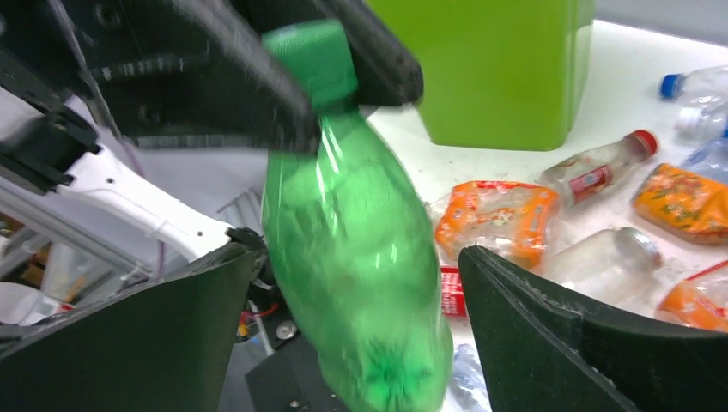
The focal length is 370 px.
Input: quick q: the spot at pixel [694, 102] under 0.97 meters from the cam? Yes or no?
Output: Yes.
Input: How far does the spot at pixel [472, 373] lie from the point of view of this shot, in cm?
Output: About 43.0 centimeters.
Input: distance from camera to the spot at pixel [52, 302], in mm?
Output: About 693 millimeters.
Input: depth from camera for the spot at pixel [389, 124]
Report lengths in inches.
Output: About 30.4 inches.
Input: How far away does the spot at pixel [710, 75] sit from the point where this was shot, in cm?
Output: About 48.4 centimeters.
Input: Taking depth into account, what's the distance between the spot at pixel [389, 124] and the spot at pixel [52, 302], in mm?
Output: About 733 millimeters.
